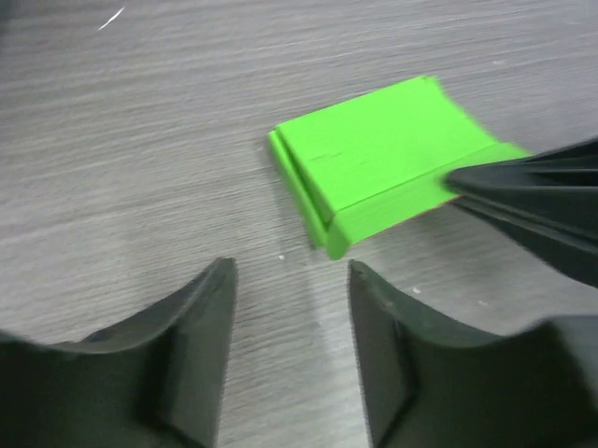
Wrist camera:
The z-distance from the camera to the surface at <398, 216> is 19.2 centimetres.
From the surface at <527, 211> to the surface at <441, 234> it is 9.5 centimetres.
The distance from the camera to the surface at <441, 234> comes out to 26.1 centimetres.
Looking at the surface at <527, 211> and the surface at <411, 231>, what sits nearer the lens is the surface at <527, 211>.
